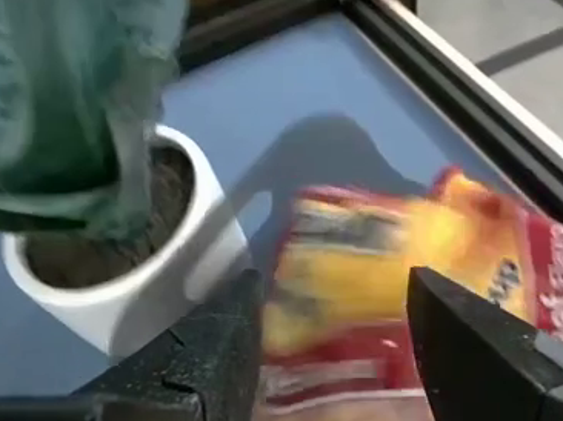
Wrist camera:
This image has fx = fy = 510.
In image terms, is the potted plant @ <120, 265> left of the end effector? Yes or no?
yes
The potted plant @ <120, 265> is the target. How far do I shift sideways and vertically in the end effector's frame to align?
Move the gripper 8.2 centimetres to the left and 3.5 centimetres down.
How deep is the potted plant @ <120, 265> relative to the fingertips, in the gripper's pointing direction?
Looks like 8.7 centimetres.
